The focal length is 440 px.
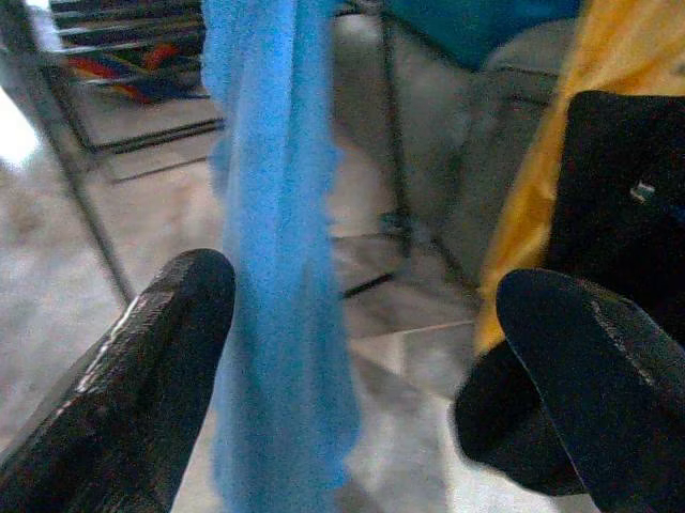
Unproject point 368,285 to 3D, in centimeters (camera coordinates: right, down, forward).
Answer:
(4.5, 6.7, 92.6)

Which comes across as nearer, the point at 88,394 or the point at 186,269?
the point at 88,394

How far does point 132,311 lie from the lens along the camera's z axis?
67 millimetres

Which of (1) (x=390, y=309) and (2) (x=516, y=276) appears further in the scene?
(1) (x=390, y=309)

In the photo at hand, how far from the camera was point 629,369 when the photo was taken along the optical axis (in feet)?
0.205

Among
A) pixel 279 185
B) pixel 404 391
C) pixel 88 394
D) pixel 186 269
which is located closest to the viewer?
pixel 88 394

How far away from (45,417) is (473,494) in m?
0.762

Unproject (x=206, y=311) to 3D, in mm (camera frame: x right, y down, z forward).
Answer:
(-25, 10, 77)

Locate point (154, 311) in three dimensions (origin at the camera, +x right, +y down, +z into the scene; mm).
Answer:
(-31, 9, 69)

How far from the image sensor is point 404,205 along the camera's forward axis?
3.270 feet

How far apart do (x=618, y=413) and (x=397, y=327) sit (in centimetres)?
81.8

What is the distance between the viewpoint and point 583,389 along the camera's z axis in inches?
2.85

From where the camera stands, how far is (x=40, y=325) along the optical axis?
2.639ft

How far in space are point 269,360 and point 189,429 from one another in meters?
0.039

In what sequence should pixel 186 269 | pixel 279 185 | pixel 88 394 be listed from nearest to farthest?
1. pixel 88 394
2. pixel 186 269
3. pixel 279 185

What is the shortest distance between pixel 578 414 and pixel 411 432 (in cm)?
72.3

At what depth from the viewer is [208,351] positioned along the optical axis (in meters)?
0.074

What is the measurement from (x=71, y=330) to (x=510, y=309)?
909 millimetres

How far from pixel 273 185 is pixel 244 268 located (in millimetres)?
26

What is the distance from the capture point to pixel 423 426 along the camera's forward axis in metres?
0.746

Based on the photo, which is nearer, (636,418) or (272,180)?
(636,418)

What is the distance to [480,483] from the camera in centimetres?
69.1

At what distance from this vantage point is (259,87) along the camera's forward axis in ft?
0.433
